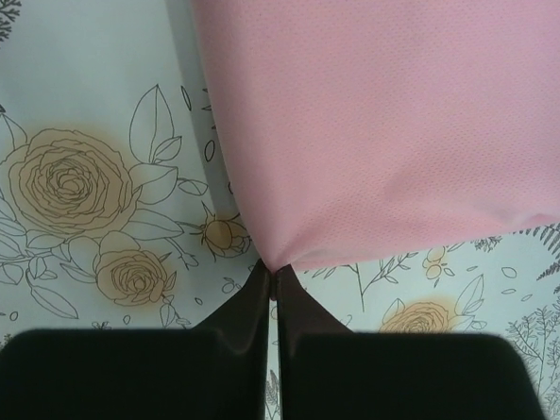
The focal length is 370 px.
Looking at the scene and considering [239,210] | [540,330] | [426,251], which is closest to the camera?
[239,210]

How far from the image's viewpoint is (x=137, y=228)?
0.13 metres

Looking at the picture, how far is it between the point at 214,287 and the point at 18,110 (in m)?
0.09

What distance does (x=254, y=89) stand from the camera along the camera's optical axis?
0.12 metres

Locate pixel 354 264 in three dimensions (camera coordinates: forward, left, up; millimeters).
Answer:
(164, -33, -24)

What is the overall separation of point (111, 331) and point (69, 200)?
0.11 metres

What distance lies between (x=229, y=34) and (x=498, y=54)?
0.311 ft

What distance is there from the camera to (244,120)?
0.12 metres

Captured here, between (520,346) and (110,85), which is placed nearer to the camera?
(110,85)

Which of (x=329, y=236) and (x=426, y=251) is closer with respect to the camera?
(x=329, y=236)

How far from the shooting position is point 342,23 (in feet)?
0.38

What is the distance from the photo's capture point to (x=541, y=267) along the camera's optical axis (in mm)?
194

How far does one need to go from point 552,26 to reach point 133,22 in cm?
14.1

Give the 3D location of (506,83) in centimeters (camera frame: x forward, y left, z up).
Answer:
(13.6, -8.3, 4.6)

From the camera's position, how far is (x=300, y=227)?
0.14 metres

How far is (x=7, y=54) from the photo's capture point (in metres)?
0.10

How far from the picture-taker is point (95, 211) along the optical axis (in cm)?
12.8

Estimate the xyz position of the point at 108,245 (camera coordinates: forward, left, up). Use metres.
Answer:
(0.135, 0.063, -0.013)

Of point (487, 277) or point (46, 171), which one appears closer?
point (46, 171)

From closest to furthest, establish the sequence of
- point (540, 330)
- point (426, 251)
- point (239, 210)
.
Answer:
point (239, 210), point (426, 251), point (540, 330)

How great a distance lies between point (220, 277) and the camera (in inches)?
5.95

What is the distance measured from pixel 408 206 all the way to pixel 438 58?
2.12 inches

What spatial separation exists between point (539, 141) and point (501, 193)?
0.081 ft
